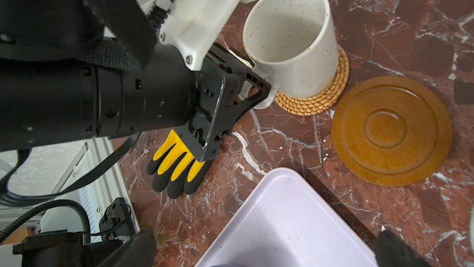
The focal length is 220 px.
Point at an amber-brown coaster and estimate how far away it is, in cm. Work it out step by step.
Pixel: (392, 131)
Edges: (391, 76), (391, 185)
Span in pixels = 185 - 76 = 109 px
Actual span ~ 10.8 cm
Depth = focal length * actual span / span in pixels = 220 * 10.8 / 109 = 21.8 cm
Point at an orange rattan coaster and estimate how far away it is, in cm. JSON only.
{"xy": [316, 101], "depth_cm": 28.2}
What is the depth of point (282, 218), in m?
0.27
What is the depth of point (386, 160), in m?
0.23
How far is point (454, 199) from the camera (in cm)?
20.1
